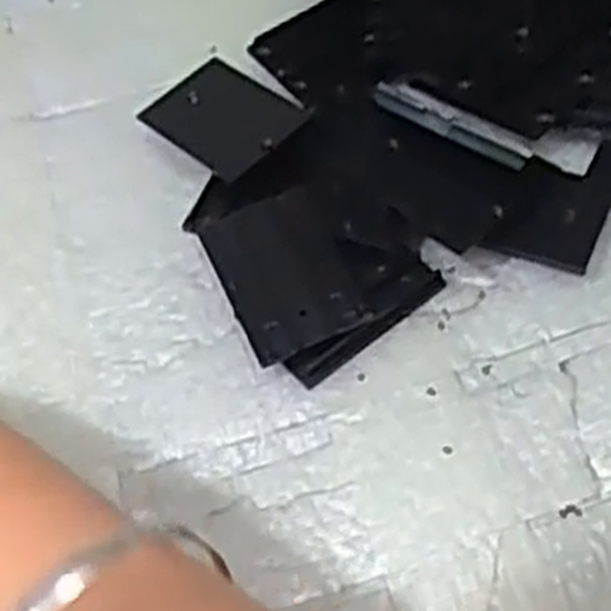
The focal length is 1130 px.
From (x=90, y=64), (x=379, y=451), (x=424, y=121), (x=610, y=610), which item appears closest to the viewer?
(x=610, y=610)

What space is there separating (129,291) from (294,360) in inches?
2.38

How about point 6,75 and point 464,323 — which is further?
point 6,75

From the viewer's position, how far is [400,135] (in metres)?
0.361

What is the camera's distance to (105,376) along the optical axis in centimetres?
33.5

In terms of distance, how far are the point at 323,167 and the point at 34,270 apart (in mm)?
96

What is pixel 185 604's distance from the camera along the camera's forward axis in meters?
0.198

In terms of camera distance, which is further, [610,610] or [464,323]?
[464,323]

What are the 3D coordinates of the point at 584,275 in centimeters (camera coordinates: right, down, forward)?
(8.5, -0.9, 34.1)

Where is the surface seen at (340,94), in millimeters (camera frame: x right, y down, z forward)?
(12, -71, 382)

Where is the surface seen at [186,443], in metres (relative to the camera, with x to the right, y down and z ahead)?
(-0.034, 0.039, 0.321)

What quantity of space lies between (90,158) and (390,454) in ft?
0.495

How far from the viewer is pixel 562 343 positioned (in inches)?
13.04

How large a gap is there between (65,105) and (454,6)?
13.9 cm

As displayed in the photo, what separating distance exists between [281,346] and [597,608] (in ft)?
0.372

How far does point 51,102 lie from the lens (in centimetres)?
39.8

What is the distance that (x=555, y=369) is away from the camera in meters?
0.327

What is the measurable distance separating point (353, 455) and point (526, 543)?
53 millimetres

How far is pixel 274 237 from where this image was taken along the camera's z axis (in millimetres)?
352

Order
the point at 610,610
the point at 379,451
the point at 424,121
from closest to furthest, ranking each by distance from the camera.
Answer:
1. the point at 610,610
2. the point at 379,451
3. the point at 424,121

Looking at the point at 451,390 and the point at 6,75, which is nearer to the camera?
the point at 451,390

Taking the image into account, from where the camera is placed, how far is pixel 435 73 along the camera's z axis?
37.9cm

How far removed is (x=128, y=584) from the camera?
200 millimetres
